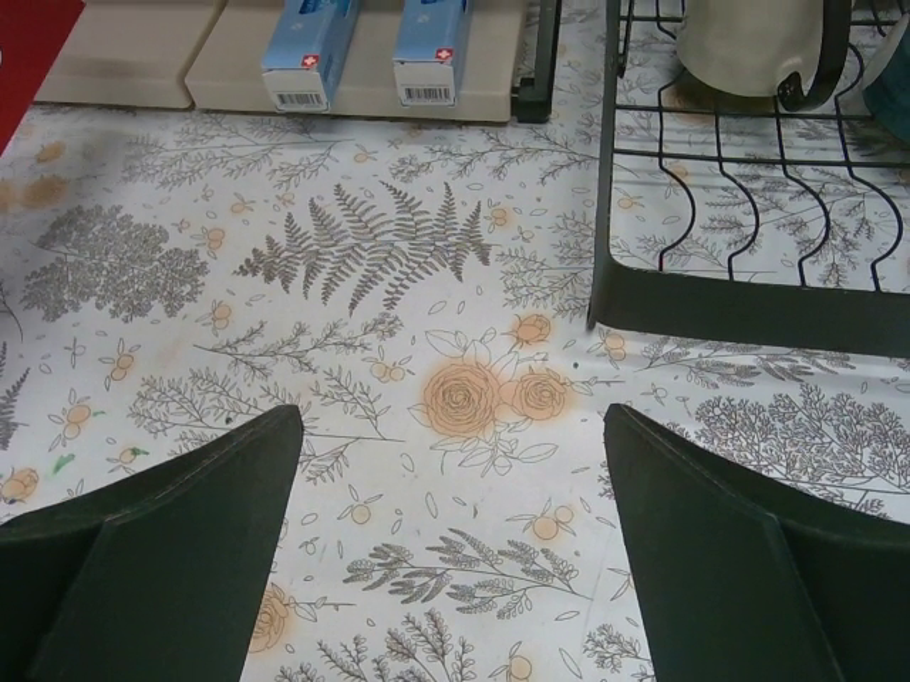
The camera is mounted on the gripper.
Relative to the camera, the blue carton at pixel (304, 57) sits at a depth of 332 millimeters.
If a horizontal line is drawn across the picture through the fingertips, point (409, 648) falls below it.
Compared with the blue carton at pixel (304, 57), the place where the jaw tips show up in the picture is lower.
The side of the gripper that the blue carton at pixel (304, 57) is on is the left.
